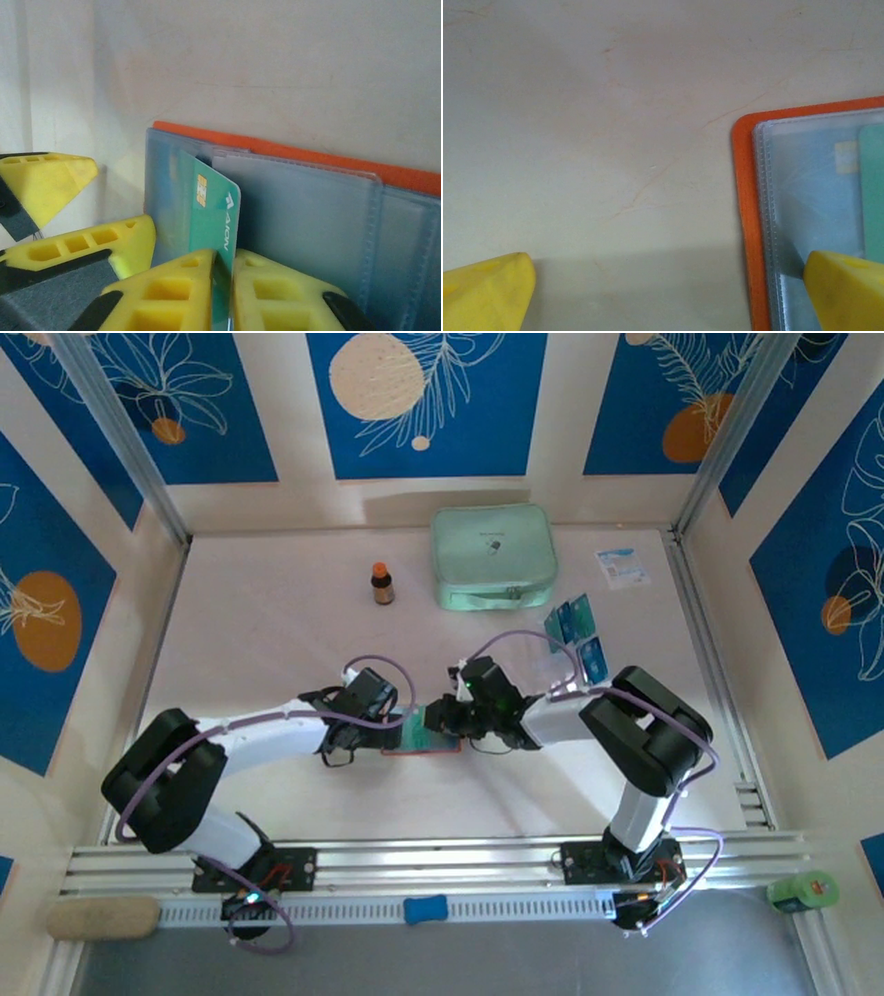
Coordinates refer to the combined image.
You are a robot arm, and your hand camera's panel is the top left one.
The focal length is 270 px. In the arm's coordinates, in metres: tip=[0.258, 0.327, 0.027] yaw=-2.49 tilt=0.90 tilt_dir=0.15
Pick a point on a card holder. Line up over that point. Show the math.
Card holder: at (310, 155)
Going straight down, the gripper lands at: (223, 262)
Offset right in the picture ≈ 0.025 m
Offset up in the picture ≈ 0.038 m
Picture right, in the arm's axes = (cos(yaw), sin(yaw)) = (cos(-2.49), sin(-2.49)) = (-0.795, -0.606)
Picture up, in the arm's axes = (-sin(yaw), cos(yaw)) = (0.606, -0.795)
Move = offset right * picture right + offset up * picture up = 0.025 * (-0.795, -0.606) + 0.038 * (0.606, -0.795) = (0.003, -0.045) m
New position = tip + move = (0.258, 0.327) + (0.003, -0.045) = (0.261, 0.282) m
Distance to move = sqrt(0.003^2 + (-0.045)^2) = 0.045 m
Already lined up (within 0.02 m)? 0.045 >= 0.02, so no
